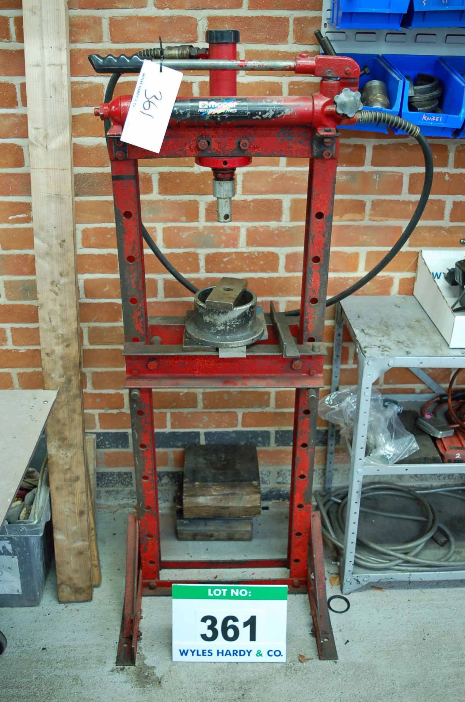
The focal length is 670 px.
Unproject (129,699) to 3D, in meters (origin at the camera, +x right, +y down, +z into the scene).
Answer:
(-0.27, 0.91, 1.74)

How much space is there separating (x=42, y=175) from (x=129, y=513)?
965 mm

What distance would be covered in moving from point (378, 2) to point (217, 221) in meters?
0.72

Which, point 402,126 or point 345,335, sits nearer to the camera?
point 402,126

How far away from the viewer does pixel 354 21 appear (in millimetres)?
1653

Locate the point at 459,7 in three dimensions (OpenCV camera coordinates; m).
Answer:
(0.55, -0.82, 1.61)

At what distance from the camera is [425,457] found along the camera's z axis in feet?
6.64

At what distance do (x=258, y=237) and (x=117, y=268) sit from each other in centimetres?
45

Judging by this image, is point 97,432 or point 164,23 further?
point 97,432

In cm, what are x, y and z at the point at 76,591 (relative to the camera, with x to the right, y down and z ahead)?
(-47, 72, 201)

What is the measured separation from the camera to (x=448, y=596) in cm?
206

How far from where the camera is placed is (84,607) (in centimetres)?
202

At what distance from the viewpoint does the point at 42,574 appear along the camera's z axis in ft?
6.62

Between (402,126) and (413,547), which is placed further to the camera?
(413,547)

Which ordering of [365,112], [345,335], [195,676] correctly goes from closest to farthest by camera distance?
[365,112] < [195,676] < [345,335]

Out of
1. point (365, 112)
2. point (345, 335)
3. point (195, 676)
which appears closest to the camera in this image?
point (365, 112)

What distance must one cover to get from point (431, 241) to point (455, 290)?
0.80ft

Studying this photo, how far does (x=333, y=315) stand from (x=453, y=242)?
44 cm

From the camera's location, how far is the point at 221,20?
1822 millimetres

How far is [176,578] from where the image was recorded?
2.02 meters

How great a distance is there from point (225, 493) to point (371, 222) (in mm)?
955

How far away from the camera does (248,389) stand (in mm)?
2266

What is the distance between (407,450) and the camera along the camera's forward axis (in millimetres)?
2023
